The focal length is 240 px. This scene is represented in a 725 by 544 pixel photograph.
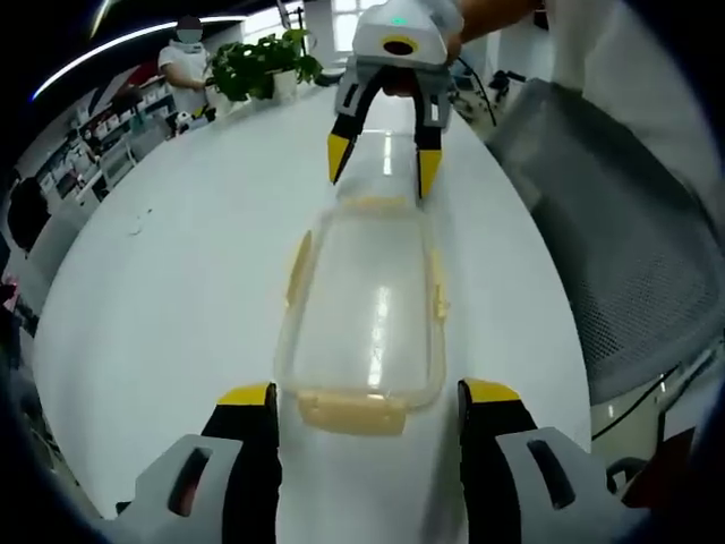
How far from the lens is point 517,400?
0.08 meters

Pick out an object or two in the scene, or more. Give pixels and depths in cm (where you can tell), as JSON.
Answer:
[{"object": "potted plant", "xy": [256, 68]}, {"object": "clear plastic food container", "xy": [365, 305]}, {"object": "grey mesh chair", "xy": [634, 249]}, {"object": "white table", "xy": [170, 295], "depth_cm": 18.7}]

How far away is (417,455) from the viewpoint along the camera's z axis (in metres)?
0.11

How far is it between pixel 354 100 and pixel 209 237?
0.21 metres

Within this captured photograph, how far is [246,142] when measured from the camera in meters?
0.41

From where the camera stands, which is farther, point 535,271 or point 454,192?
point 454,192

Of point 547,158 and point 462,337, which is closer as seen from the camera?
point 462,337

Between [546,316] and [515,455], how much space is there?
6.34 inches

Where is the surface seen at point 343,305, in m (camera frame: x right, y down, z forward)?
(-0.019, 0.024, 0.179)

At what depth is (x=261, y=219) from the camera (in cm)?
24.4

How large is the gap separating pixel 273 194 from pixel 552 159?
39.5cm

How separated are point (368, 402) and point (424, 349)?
2.09 inches

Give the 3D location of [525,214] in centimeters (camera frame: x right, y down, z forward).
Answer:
(18.8, -7.0, 24.0)

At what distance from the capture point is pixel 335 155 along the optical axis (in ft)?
0.69

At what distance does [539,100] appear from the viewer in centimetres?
23.5

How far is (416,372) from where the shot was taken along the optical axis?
147 millimetres

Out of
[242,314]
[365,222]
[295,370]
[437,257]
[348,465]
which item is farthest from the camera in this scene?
[365,222]

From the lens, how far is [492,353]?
0.15 m
